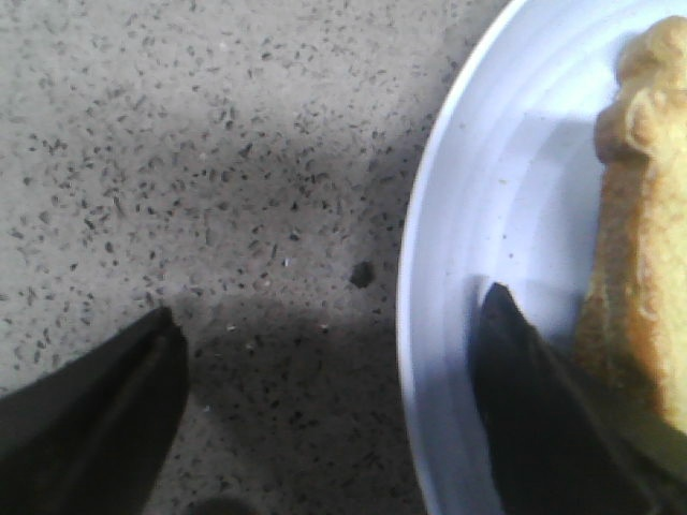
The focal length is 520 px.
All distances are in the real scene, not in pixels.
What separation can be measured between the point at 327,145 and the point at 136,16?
0.062 metres

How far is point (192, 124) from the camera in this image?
5.50 inches

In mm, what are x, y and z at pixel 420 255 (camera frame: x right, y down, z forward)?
(17, 5, 114)

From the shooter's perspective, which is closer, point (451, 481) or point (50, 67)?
point (451, 481)

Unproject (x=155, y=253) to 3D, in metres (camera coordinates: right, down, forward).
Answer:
(-0.048, 0.005, 0.134)

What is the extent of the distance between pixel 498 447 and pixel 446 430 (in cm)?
1.4

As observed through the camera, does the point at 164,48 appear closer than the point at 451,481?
No

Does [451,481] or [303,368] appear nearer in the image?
[451,481]

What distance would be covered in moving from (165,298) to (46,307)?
0.028 meters

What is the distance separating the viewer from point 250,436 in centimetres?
12.9

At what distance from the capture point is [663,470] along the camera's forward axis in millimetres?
64

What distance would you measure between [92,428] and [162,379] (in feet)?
0.070

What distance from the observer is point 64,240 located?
0.132 meters

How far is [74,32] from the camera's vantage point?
140mm

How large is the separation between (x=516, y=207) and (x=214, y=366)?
8.8 centimetres

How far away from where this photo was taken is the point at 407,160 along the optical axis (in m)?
0.144

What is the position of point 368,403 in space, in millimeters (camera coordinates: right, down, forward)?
(6, 43, 133)

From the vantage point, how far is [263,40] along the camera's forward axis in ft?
0.476

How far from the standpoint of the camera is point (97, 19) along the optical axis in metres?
0.141

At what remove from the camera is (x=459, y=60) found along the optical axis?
150mm

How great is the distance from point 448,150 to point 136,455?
85 mm
